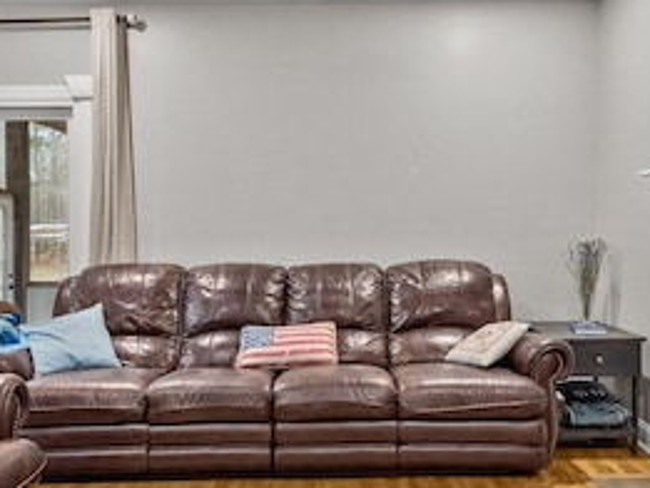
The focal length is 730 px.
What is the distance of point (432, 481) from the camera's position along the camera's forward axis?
3.48 metres

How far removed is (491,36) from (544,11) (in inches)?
14.7

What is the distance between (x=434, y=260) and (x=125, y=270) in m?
1.86

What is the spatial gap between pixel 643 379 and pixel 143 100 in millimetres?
3448

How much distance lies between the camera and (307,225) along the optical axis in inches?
187

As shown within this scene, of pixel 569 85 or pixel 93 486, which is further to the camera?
pixel 569 85

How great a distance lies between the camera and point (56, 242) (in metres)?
4.98

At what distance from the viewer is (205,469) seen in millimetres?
3562

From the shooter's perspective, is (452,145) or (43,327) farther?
(452,145)

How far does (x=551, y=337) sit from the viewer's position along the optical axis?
12.2 feet

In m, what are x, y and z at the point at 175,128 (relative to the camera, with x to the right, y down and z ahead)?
(-0.95, -0.75, 4.73)

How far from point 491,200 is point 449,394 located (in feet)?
5.36

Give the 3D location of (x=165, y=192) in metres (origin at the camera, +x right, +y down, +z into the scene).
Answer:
(-1.02, -0.33, 4.75)

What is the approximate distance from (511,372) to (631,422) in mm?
845

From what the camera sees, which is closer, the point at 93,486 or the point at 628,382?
the point at 93,486

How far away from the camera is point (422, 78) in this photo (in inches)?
184

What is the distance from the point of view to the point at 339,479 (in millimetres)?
3565

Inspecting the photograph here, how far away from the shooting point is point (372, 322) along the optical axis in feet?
13.9

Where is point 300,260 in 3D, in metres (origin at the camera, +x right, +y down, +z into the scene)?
(-0.16, 0.10, 4.76)

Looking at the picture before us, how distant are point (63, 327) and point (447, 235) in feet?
7.72

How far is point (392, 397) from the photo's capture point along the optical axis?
3519 mm
